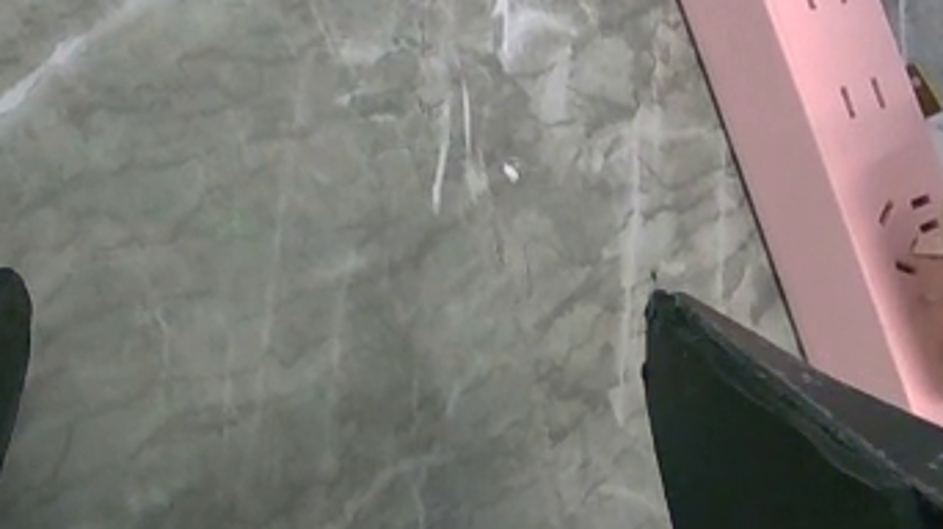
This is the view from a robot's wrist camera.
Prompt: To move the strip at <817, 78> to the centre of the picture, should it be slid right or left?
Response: Left.

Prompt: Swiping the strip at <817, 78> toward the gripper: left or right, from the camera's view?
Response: Left.

